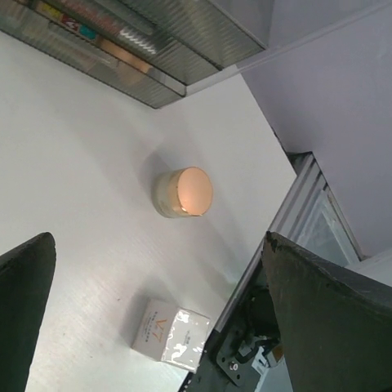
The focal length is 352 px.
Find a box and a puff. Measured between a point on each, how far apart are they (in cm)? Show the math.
Box: at (173, 333), depth ≈ 35.4 cm
Puff: at (184, 192), depth ≈ 38.4 cm
Offset in the image plane ≈ 14.4 cm
Depth offset = 38.4 - 35.4 = 3.0 cm
Straight-line distance = √(offset in the image plane² + depth offset²) = √(14.4² + 3.0²) = 14.7 cm
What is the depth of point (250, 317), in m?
0.473
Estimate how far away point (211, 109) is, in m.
0.489
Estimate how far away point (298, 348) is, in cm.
11.0
